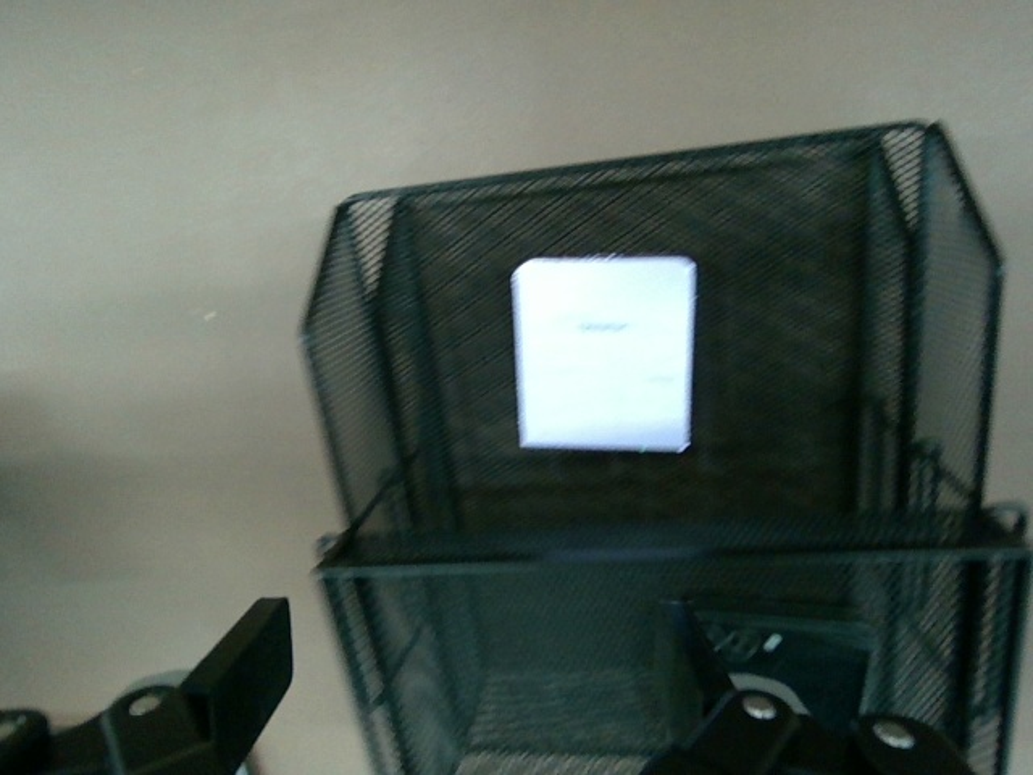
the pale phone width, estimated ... 7.6cm
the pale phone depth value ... 26.4cm
